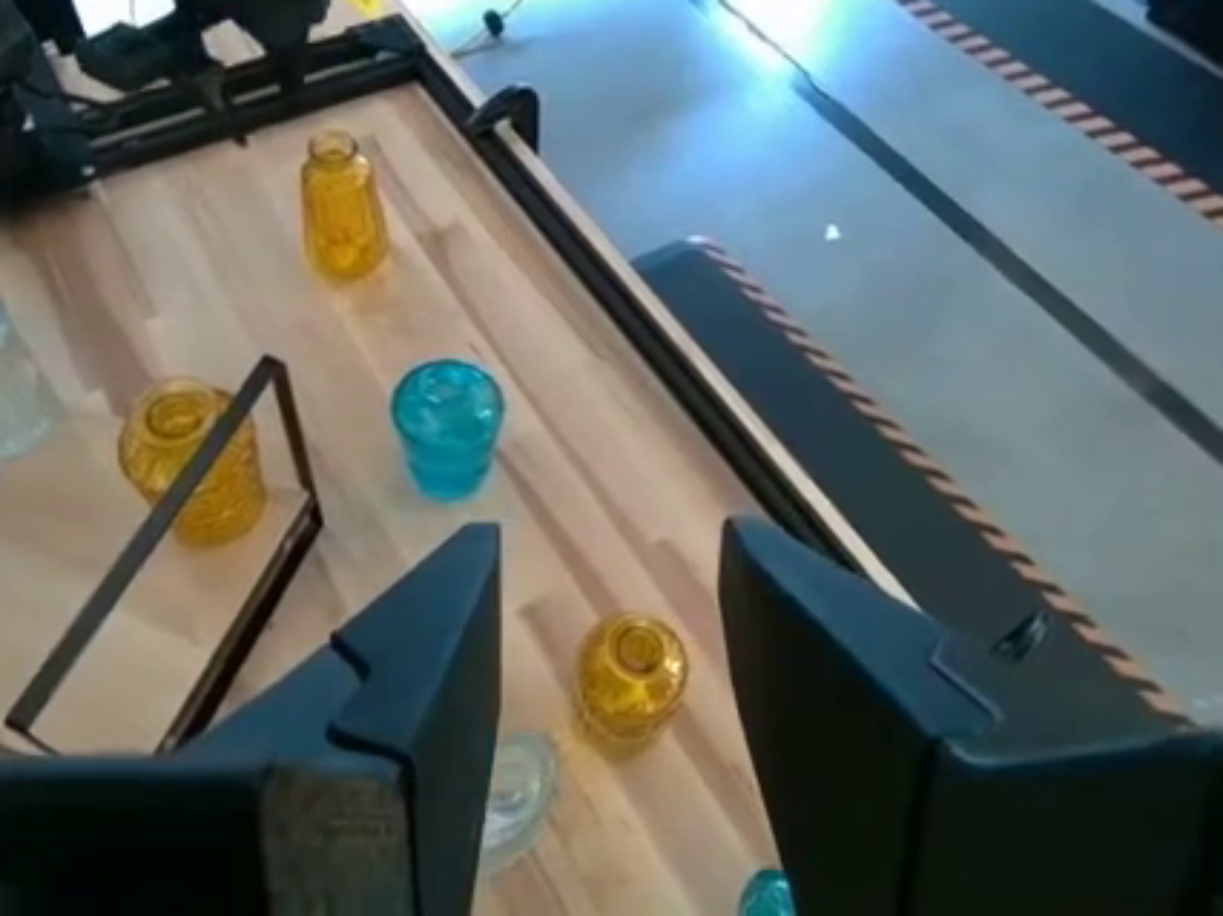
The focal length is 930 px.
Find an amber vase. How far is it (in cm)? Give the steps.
Pixel: (345, 225)
Endpoints: (339, 132), (349, 281)
Apparent size = sqrt((349 - 339)^2 + (281 - 132)^2) = 149 px
Physical size ≈ 11.7 cm
Distance = focal length * physical size / apparent size = 930 * 11.7 / 149 = 73.0 cm
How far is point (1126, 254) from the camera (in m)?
2.041
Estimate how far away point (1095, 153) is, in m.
2.229
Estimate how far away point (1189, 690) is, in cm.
147.5
